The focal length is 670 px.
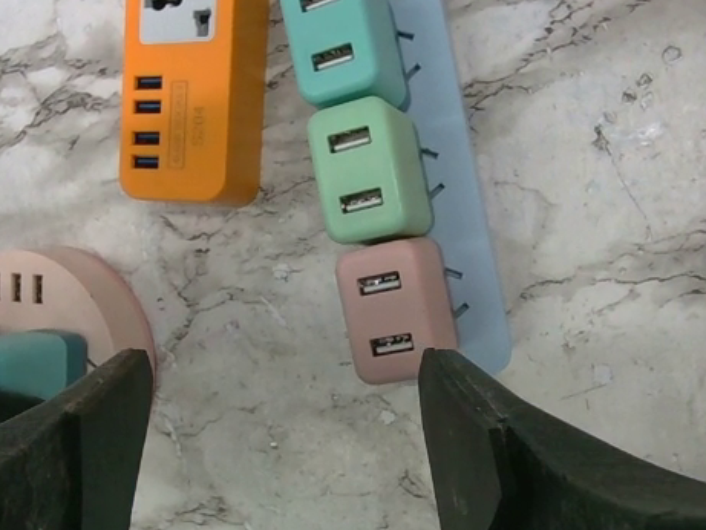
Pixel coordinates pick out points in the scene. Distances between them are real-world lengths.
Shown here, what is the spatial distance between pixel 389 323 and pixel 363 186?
40mm

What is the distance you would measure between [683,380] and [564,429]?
163 mm

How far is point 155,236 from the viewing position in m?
0.296

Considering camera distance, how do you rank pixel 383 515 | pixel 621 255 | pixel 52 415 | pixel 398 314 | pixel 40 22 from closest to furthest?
pixel 52 415 < pixel 398 314 < pixel 621 255 < pixel 383 515 < pixel 40 22

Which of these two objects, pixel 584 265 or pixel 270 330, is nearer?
pixel 584 265

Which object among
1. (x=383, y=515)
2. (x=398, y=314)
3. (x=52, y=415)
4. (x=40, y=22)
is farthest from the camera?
(x=40, y=22)

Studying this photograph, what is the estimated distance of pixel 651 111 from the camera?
0.237 metres

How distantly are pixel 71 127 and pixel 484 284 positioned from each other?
207 millimetres

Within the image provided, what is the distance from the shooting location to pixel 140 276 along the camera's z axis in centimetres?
29.9

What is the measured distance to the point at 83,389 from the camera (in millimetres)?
114

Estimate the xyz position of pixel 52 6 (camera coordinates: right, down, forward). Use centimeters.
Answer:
(-14.2, -12.2, 30.8)

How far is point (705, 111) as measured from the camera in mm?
233

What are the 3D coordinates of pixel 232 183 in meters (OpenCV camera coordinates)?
(-0.047, -0.032, 0.256)

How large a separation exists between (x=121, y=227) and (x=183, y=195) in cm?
6.1

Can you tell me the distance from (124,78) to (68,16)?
0.073m

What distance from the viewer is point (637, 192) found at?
0.239m

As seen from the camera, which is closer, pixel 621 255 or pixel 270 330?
pixel 621 255

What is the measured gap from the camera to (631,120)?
239 mm

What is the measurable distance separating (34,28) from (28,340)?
0.523 feet

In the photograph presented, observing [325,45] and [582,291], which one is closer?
[325,45]

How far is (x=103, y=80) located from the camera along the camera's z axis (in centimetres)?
30.1

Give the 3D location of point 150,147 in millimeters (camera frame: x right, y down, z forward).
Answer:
(-80, -46, 260)

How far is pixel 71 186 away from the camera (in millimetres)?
308
